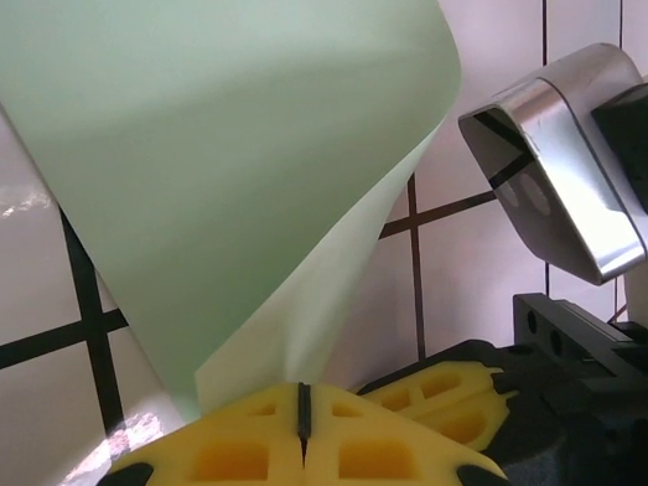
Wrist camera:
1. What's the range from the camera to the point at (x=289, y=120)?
0.117 meters
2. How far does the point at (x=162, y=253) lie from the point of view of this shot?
0.098 meters
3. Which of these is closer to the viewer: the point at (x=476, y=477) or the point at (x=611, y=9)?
the point at (x=476, y=477)
